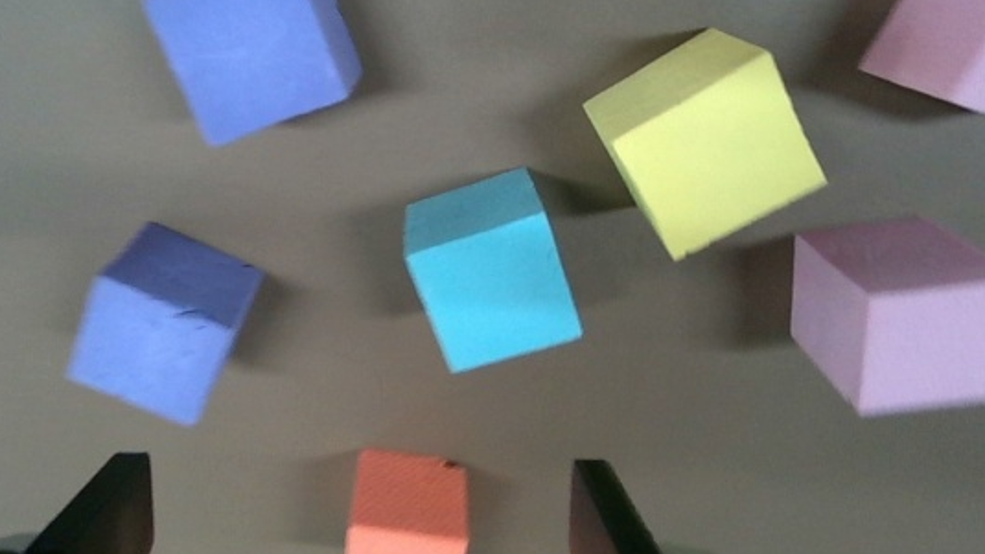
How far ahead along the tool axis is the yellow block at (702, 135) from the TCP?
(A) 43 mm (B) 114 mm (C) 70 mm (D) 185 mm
B
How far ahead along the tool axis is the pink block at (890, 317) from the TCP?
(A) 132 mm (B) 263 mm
A
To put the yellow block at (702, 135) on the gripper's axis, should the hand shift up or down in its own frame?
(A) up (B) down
A
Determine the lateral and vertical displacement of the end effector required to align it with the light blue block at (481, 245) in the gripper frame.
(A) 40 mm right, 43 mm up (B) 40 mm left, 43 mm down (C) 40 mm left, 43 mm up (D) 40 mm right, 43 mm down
A
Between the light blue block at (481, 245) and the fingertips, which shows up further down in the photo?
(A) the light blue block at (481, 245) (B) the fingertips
B
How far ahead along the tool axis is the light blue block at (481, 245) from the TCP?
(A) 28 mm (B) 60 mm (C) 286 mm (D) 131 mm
D
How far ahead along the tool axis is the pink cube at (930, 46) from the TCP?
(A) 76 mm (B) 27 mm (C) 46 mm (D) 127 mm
D
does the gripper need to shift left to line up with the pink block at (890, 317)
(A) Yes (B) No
B
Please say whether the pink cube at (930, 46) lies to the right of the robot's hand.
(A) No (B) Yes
B
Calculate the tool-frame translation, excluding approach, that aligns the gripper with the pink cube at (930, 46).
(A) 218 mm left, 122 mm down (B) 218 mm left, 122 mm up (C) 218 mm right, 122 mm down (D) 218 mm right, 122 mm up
D
